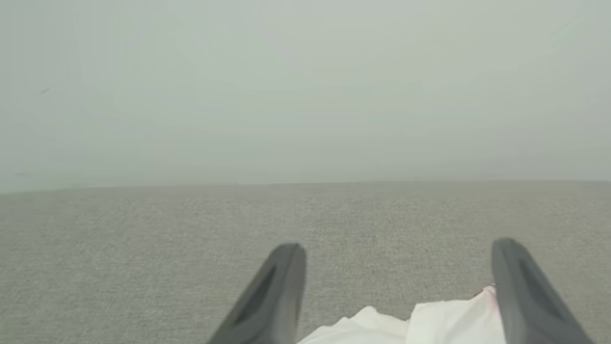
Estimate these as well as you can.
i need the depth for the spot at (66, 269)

Its depth is about 37.7 cm.

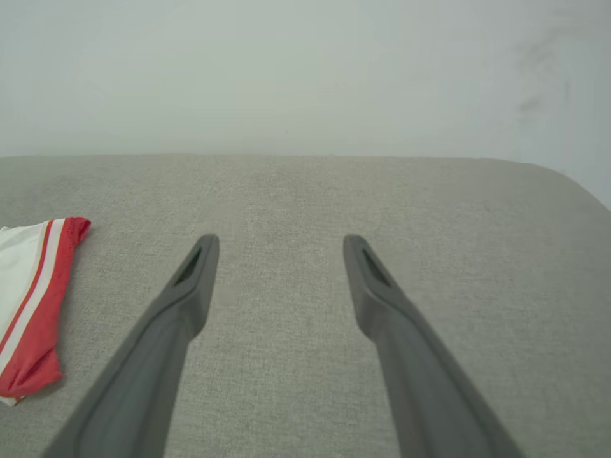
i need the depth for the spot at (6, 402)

Its depth is about 19.1 cm.

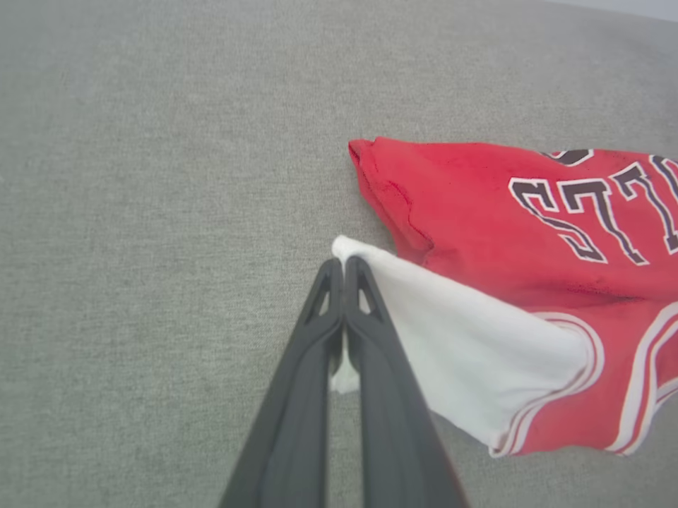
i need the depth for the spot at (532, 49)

Its depth is about 30.9 cm.

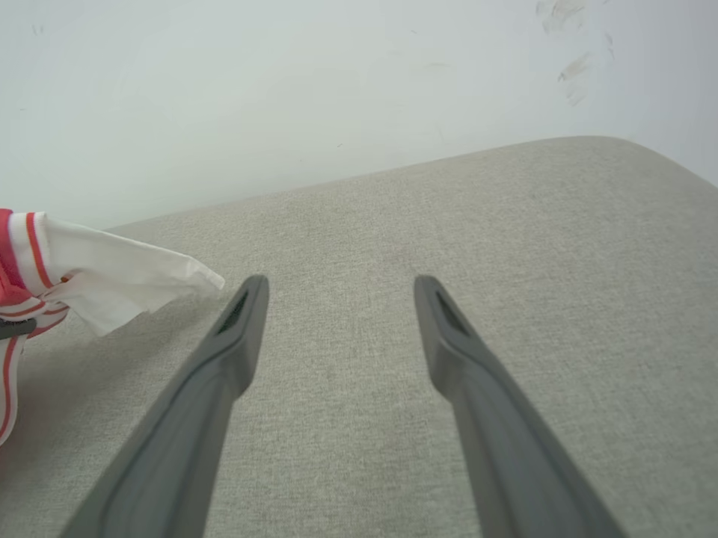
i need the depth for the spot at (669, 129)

Its depth is about 62.8 cm.

